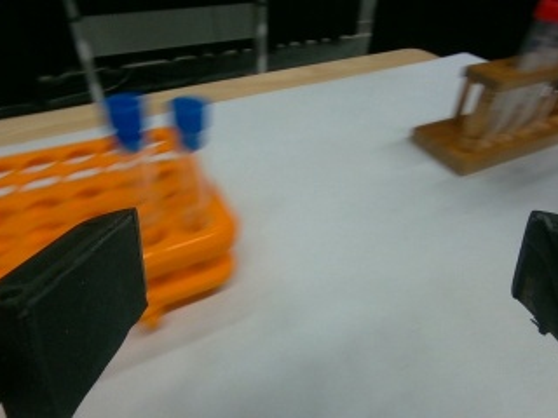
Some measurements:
What distance separates point 105,234 from point 391,192 in centimeters? Round it.
Answer: Close to 26 cm.
Please report the distance between the lens and point 499,347. [centimeters] Round it.
Answer: Looks like 20 cm.
Tell me how far into the scene point 105,234 sits, measured from the camera. [centimeters] Round it.
Answer: Roughly 8 cm.
Depth to point 391,192, please. [centimeters] Round it.
Answer: That's 30 cm.
How far off is point 211,162 from whoever took this picture in centimeters? Round it.
Answer: I'd estimate 33 cm.
Give me the range from the camera to point 232,192. [centimeters] Round it.
Answer: It's 30 cm away.
What is the distance between the camera and point 173,32 in centimeters? Round it.
Answer: Estimated at 162 cm.
